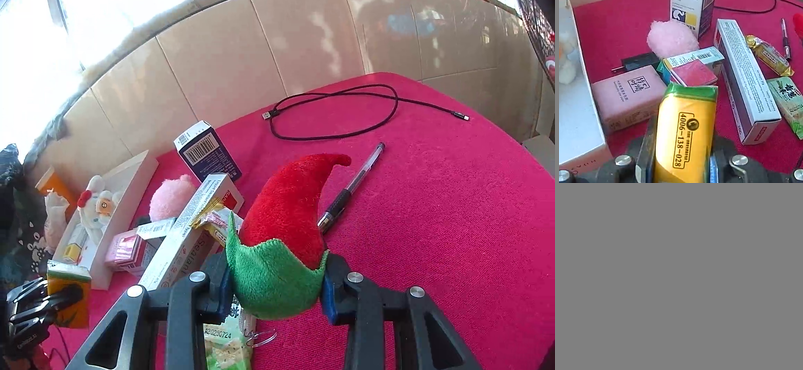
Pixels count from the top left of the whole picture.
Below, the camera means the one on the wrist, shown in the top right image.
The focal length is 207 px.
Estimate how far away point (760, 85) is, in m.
0.197
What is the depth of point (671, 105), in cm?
9.0
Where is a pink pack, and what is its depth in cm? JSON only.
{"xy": [630, 98], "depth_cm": 19.1}
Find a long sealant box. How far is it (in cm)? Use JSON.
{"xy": [745, 74], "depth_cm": 20.8}
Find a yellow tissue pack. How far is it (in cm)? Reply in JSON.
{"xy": [683, 152], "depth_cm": 8.4}
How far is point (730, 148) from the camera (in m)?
0.089
